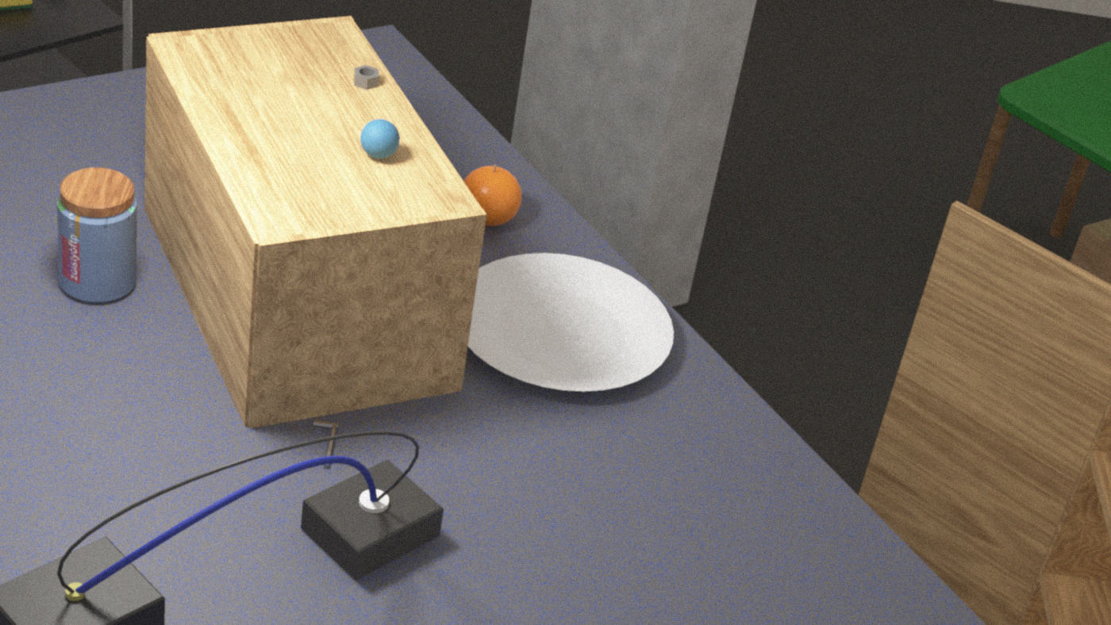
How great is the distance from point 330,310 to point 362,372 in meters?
0.096

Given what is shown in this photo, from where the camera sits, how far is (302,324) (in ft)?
6.095

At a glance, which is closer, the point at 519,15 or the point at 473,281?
the point at 473,281

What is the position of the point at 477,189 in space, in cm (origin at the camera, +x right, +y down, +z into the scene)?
(-9.1, -14.3, 221.3)

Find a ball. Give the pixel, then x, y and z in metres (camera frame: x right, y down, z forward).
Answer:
(379, 139), at (-0.175, -0.172, 1.895)

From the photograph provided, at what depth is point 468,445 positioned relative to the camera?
193.9 cm

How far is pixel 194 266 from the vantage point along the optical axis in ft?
6.577

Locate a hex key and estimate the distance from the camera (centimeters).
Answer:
(332,432), 191.7 centimeters

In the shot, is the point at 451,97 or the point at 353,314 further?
the point at 451,97

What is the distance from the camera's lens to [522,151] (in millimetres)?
3760

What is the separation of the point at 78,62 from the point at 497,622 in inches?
102.72

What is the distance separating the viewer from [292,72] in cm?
203.1

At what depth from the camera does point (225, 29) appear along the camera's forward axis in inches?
81.97

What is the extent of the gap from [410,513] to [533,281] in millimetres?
450

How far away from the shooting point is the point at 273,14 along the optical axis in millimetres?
4313

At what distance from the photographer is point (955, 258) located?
8.848 ft

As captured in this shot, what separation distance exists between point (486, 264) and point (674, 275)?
4.772 ft

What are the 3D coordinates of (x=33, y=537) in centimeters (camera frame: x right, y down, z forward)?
(-48.0, 20.7, 175.3)

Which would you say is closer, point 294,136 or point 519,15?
point 294,136
